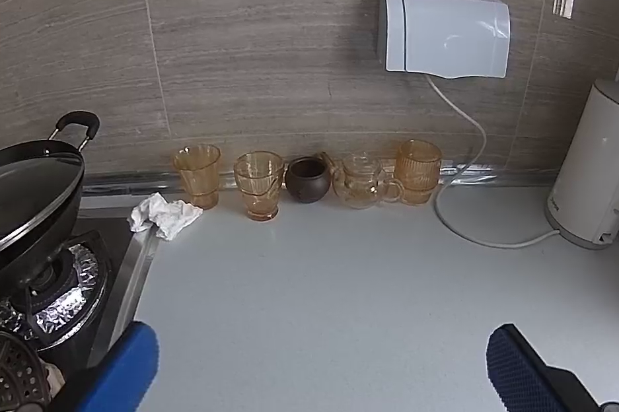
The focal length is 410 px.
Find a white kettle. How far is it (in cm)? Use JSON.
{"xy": [604, 167], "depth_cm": 49.6}
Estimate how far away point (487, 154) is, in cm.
68.1
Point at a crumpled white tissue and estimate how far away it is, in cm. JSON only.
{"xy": [166, 215], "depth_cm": 58.9}
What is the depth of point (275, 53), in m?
0.554
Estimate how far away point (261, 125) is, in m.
0.630
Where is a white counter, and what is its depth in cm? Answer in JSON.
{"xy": [329, 352], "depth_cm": 45.1}
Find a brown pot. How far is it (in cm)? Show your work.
Position in the image: (308, 180)
Opposite edges: (308, 156), (308, 203)
Size in the image = 203 - 156 = 47 px
Physical size: about 7.7 cm
Distance from the camera = focal length * physical size / size in the image = 410 * 7.7 / 47 = 67.2 cm
